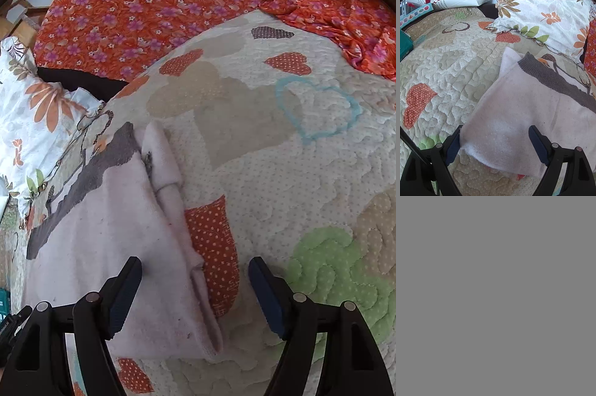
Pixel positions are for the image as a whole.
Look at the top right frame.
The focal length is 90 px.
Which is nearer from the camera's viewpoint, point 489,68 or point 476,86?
point 476,86

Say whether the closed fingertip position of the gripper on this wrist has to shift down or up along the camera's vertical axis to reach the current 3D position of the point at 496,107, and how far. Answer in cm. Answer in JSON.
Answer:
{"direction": "up", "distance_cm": 2.6}

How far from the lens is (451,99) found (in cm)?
14.1

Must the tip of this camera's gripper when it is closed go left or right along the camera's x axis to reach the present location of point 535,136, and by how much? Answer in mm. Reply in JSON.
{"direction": "right", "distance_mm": 43}

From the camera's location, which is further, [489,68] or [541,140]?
[489,68]

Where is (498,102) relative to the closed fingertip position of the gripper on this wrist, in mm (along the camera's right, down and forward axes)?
(1, -33, 0)

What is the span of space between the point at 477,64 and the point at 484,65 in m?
0.01

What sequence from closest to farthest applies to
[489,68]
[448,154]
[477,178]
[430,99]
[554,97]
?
[448,154] < [477,178] < [430,99] < [554,97] < [489,68]

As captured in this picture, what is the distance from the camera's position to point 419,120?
108 millimetres

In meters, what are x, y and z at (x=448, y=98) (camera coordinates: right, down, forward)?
(-0.083, 0.001, 0.140)

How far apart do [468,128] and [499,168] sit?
6.5cm

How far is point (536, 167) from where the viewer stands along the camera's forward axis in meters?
0.09

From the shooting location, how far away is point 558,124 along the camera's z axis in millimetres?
127

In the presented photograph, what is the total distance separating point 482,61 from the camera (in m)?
0.19

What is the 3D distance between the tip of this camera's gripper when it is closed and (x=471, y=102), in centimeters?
5.6

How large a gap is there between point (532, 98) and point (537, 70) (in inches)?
3.23

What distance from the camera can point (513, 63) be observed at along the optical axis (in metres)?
0.18

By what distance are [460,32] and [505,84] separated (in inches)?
10.12

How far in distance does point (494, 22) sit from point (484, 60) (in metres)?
0.21

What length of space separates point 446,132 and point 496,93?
9.7cm

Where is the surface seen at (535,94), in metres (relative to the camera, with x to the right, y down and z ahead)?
(0.063, -0.006, 0.149)

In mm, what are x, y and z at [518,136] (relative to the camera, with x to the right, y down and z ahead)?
(28, 50, 113)

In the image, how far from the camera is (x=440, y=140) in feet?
0.35

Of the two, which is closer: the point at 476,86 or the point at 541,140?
the point at 541,140

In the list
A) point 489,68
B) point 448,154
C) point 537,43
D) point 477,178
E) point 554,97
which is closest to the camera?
point 448,154

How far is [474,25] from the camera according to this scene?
0.27 metres

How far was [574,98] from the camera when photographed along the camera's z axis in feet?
0.53
